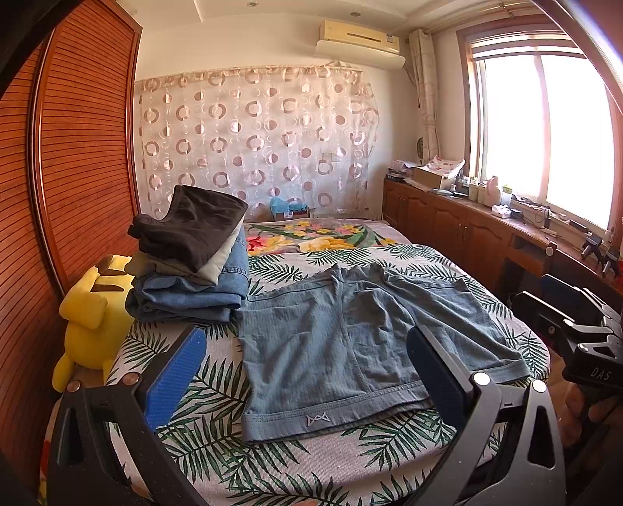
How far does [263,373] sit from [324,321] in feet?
0.40

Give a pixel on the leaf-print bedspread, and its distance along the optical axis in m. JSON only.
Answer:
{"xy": [203, 397], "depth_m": 0.218}

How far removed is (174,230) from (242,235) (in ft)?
0.48

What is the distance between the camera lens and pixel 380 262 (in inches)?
19.79

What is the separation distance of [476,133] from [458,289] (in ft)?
6.09

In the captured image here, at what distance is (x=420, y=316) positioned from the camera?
13.12 inches

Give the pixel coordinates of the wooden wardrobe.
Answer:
[78,156]

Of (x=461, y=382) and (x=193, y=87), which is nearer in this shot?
(x=461, y=382)

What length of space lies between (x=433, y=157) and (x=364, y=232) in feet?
3.98

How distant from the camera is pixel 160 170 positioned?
68.09 inches

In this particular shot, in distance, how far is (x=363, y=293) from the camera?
370 mm

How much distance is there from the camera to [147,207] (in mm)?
1843

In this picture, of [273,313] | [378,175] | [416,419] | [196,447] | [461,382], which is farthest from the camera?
[378,175]

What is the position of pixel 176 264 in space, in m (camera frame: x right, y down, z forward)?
(-0.171, 0.001, 0.289)

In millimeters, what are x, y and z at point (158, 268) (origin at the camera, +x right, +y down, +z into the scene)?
(-198, 7, 282)

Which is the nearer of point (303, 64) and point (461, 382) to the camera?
point (461, 382)

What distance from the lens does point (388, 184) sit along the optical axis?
6.973 feet

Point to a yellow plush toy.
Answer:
(94, 311)

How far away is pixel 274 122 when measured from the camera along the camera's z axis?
5.847 ft

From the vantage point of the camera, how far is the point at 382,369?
252 millimetres
